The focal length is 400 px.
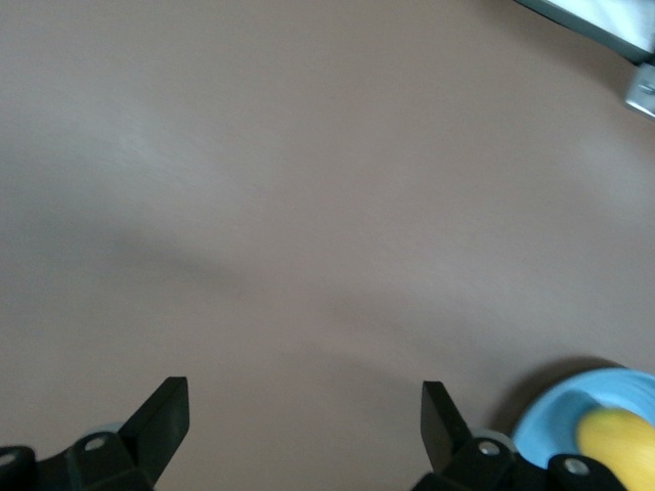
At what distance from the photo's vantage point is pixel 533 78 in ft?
1.174

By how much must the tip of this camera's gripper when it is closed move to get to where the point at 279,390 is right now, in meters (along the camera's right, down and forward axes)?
(-0.035, 0.063, 0.190)

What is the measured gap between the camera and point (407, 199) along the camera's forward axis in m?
0.355

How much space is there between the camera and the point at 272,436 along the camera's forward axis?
35.5 centimetres

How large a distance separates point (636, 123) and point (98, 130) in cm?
48.3

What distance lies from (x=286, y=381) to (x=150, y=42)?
316 millimetres

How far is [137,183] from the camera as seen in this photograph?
0.338m

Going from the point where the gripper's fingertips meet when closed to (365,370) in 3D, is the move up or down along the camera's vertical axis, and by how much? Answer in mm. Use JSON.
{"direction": "down", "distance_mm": 47}

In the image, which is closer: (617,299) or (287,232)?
(287,232)

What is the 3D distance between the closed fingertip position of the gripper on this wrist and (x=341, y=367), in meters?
0.199

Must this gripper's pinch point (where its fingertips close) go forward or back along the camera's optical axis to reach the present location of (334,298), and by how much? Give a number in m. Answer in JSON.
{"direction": "forward", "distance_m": 0.190}

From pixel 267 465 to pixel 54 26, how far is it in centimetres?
42.1

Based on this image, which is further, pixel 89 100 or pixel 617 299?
pixel 617 299

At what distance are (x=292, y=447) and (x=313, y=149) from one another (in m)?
0.267

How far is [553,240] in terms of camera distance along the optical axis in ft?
1.198

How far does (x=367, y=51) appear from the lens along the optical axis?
0.347 meters

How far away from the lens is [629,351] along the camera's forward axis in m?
0.374

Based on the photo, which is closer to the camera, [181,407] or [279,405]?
[181,407]

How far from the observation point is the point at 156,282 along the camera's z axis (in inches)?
13.49

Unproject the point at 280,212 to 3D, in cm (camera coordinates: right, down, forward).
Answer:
(-4.4, -3.3, 34.8)

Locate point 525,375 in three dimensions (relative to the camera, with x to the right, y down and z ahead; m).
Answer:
(0.182, 0.118, 0.368)

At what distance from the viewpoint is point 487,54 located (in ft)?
1.163

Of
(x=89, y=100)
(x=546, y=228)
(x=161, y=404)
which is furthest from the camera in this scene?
(x=546, y=228)

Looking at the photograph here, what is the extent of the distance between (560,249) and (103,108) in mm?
424

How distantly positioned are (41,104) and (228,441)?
0.332 metres

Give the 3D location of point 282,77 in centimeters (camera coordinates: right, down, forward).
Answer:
(-4.1, -15.0, 34.3)

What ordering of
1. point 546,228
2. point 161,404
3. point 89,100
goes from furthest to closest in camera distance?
point 546,228 > point 89,100 > point 161,404
